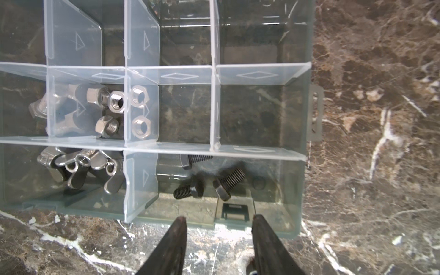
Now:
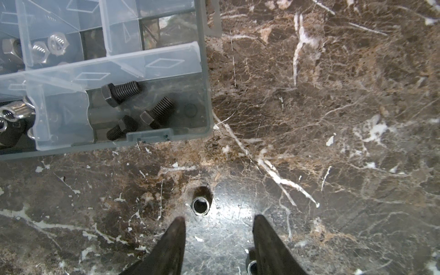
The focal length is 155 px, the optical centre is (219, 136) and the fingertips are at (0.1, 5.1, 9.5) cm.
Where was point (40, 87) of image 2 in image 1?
[133, 160]
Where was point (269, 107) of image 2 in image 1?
[340, 195]
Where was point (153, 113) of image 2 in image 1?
[225, 185]
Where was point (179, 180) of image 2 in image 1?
[236, 246]
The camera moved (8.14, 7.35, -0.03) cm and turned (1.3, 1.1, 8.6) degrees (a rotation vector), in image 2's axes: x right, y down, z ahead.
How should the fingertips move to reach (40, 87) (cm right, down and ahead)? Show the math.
Same point in image 1: (133, 160)
Lens distortion: small
Corrected for the turn = (133, 160) rotated by (-1.3, -1.1, -8.6) degrees = (134, 177)
Parallax in x = 134 - 40 = 94 px
Pixels from centre = 134 - 219 = -85 px
Depth = (focal length · move right - pixels from centre · move ahead) / parallax = (155 · 8.14 - (-85) · (-0.03)) / 94 = (1261.7 - 2.55) / 94 = 1259.15 / 94 = 13.4 cm
Right of the camera ≈ -15.5 cm
Down from the camera ≈ -4.0 cm
From the fingertips = (right, down, depth) - fingertips = (-15.5, -4.0, 13.4) - (0.1, 5.1, 9.5) = (-15.6, -9.1, 3.9) cm
Between the fingers? no
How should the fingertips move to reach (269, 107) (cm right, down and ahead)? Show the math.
Same point in image 1: (340, 195)
Lens distortion: small
Corrected for the turn = (340, 195) rotated by (-1.3, -1.1, -8.6) degrees = (344, 180)
Parallax in x = 344 - 269 = 75 px
Pixels from centre = 344 - 219 = 125 px
Depth = (focal length · move right - pixels from centre · move ahead) / parallax = (155 · 8.14 - 125 · (-0.03)) / 75 = (1261.7 - (-3.75)) / 75 = 1265.45 / 75 = 16.9 cm
Right of the camera ≈ 5.5 cm
Down from the camera ≈ -2.9 cm
From the fingertips = (right, down, depth) - fingertips = (5.5, -2.9, 16.9) - (0.1, 5.1, 9.5) = (5.4, -8.0, 7.4) cm
Between the fingers? no
